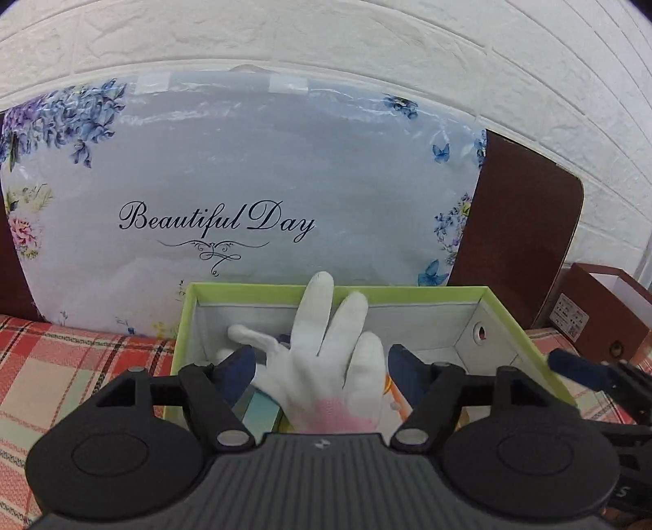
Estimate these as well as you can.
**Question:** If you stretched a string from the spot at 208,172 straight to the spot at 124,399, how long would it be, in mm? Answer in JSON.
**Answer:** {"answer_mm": 189}

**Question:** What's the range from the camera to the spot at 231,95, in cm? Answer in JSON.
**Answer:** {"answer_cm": 19.0}

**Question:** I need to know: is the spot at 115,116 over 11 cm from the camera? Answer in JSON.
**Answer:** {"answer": true}

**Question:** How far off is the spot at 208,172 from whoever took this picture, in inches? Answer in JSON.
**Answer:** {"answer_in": 8.6}

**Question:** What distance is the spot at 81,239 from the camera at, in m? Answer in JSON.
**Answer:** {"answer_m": 0.219}

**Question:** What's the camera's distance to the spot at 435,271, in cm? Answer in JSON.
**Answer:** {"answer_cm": 30.3}

